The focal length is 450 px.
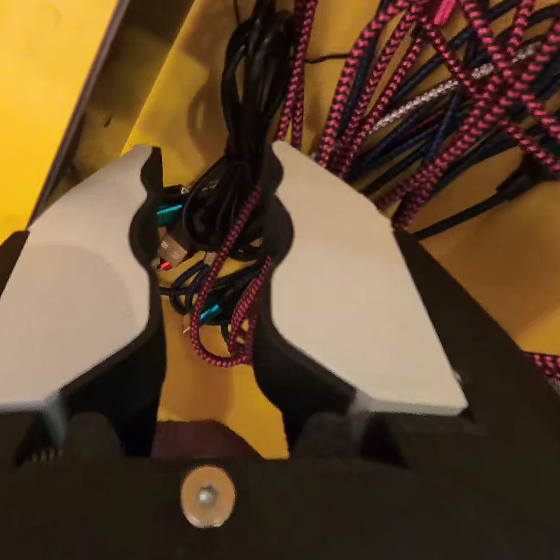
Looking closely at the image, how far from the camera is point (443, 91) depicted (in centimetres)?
13.1

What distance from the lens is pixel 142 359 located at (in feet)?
0.235

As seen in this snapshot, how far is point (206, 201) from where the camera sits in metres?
0.163

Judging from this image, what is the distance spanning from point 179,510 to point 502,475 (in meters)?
0.039

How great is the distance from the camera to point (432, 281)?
88 millimetres

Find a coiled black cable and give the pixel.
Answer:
(246, 90)

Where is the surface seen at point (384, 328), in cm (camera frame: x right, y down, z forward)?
(1.6, 0.6, 7.9)

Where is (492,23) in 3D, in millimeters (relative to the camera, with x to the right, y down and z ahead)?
(60, -74, 126)

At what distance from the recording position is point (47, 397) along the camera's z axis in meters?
0.063

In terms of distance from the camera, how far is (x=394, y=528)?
55mm

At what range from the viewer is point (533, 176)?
15.7 centimetres

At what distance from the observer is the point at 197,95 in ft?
0.491
